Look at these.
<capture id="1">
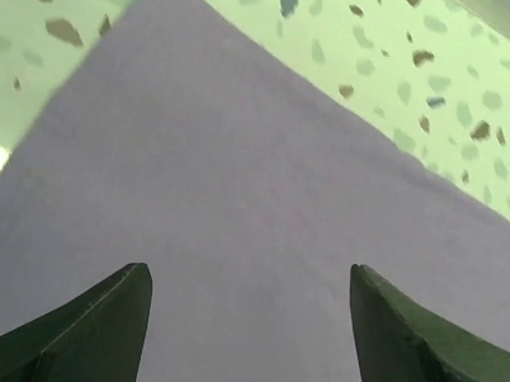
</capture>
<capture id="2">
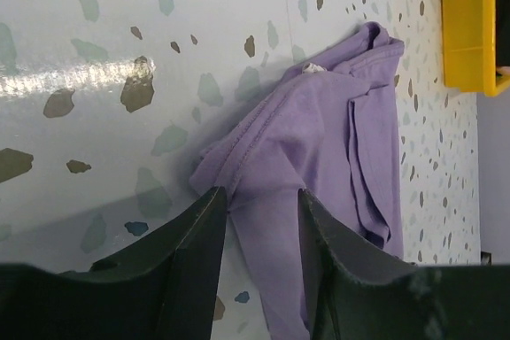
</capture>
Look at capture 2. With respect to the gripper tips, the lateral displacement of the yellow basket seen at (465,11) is 9.6 in right.
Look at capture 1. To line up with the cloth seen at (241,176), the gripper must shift left.
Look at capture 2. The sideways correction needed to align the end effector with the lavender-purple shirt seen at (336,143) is 2.0 in right.
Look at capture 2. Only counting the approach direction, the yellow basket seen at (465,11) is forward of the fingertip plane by 12.7 in.
